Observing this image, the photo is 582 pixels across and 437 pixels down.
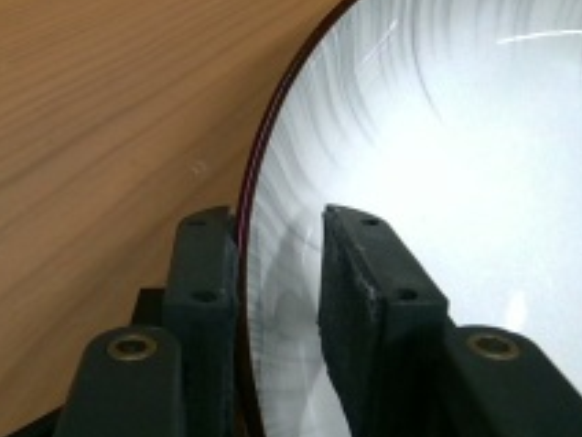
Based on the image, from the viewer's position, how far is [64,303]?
0.110m

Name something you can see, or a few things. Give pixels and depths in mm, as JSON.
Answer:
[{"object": "tray", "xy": [476, 166], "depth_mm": 138}]

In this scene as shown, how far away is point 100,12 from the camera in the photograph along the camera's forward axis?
0.446 ft

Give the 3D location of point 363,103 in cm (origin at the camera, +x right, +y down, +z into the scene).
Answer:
(1.5, -2.4, 12.8)

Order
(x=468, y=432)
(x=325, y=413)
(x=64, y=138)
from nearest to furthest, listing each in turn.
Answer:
(x=468, y=432) → (x=325, y=413) → (x=64, y=138)

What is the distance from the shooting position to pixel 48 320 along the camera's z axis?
108mm

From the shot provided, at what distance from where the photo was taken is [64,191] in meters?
0.118

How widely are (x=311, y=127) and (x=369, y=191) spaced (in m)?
0.018

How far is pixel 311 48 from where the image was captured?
0.113 meters

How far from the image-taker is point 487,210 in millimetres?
134

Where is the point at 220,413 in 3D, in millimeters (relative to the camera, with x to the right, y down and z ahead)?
(-9, 26, 77)

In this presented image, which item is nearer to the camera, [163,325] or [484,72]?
[163,325]

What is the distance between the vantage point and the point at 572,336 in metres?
0.127

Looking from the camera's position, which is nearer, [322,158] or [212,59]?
[322,158]

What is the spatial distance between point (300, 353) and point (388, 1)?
0.240ft

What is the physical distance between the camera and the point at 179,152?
0.423ft

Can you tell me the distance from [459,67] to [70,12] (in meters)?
0.090

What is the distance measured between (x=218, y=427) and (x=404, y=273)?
0.032 m
